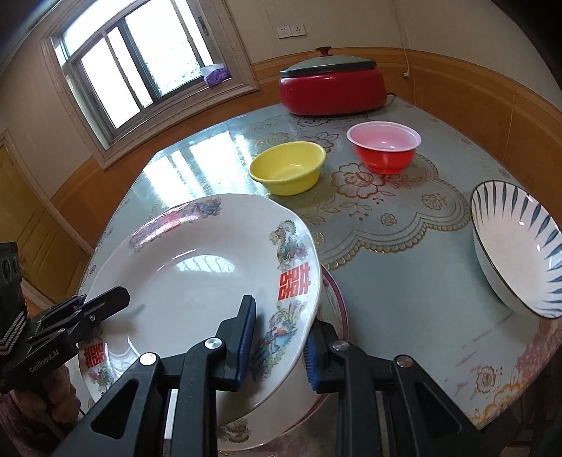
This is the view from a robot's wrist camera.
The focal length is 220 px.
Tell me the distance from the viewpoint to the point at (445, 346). 13.3cm.
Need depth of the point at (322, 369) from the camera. 6.8cm.
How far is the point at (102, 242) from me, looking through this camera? 44.0cm.
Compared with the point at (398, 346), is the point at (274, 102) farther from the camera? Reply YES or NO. YES.
